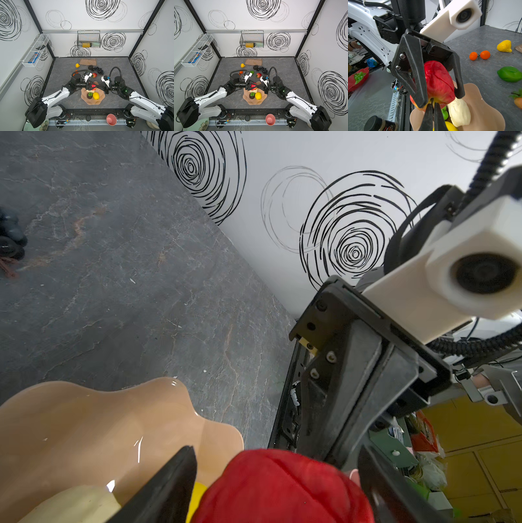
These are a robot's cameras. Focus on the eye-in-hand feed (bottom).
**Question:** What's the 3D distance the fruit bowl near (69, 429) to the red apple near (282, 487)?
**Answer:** 20.2 cm.

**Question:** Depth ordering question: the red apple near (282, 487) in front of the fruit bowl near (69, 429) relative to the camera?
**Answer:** Yes.

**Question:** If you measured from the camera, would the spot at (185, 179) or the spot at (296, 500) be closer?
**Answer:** The spot at (296, 500).

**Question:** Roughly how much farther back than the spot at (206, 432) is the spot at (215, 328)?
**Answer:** 16.0 cm.

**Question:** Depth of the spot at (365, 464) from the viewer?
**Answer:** 8.4 cm.

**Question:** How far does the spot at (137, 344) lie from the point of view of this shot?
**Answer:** 30.1 cm.

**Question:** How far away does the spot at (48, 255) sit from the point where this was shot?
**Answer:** 28.1 cm.

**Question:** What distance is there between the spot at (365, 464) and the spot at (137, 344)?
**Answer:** 29.8 cm.

